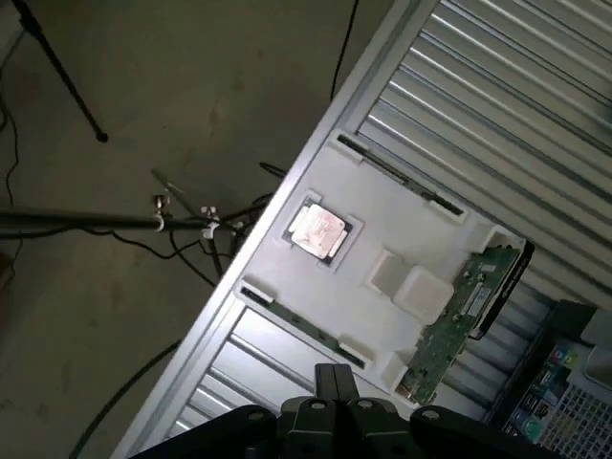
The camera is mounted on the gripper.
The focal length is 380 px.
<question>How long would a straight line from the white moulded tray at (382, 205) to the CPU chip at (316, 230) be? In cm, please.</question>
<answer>7.2</answer>
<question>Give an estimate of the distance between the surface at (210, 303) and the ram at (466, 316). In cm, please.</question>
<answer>23.8</answer>
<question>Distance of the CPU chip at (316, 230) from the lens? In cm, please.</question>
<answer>35.7</answer>
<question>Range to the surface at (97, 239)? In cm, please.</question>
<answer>127.0</answer>
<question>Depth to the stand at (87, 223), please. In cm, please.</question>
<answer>36.5</answer>
